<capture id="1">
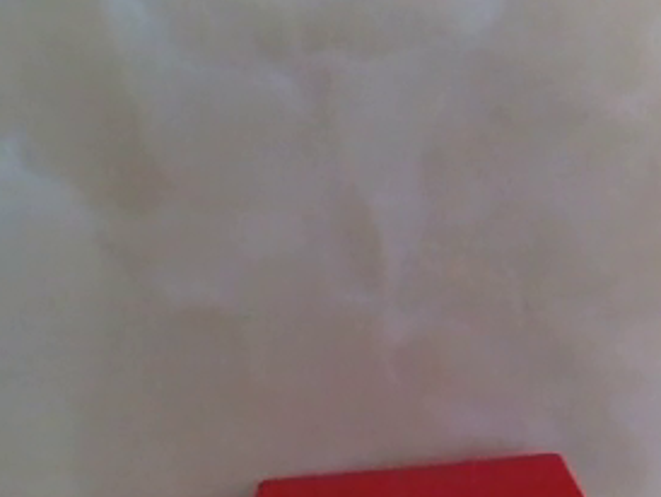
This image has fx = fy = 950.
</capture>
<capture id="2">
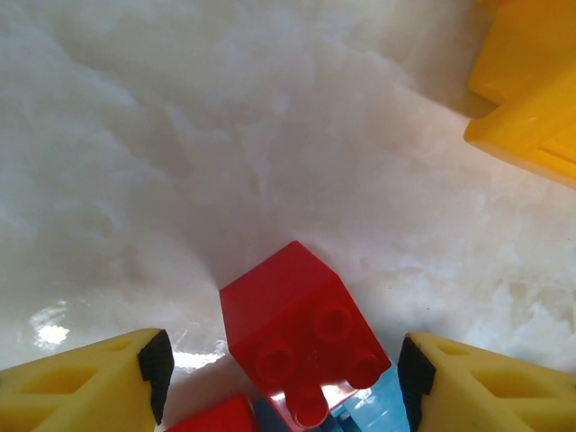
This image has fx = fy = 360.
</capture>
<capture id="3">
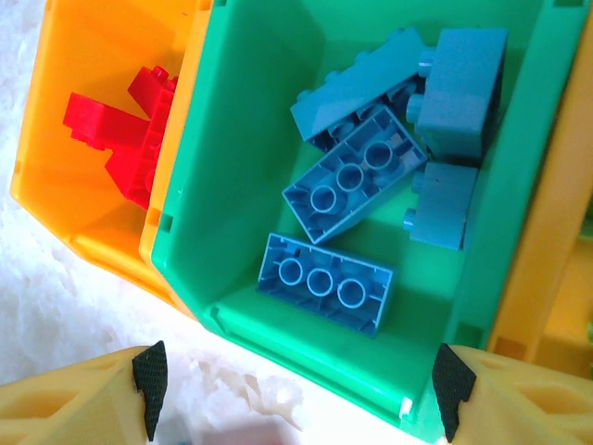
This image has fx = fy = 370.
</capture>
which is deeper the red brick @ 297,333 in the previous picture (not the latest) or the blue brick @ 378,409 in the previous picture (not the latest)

the blue brick

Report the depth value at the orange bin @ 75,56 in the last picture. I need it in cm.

approx. 20.3 centimetres

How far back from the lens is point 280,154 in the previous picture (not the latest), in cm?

approx. 11.6 centimetres

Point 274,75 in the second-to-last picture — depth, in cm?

approx. 11.1 centimetres

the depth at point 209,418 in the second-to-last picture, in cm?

approx. 12.0 centimetres

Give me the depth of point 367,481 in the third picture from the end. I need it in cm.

approx. 9.6 centimetres

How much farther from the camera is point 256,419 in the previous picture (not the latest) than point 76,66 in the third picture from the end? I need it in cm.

3.4 centimetres

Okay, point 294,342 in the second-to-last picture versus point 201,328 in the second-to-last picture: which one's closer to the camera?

point 294,342 in the second-to-last picture

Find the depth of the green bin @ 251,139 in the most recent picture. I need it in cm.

approx. 16.6 centimetres

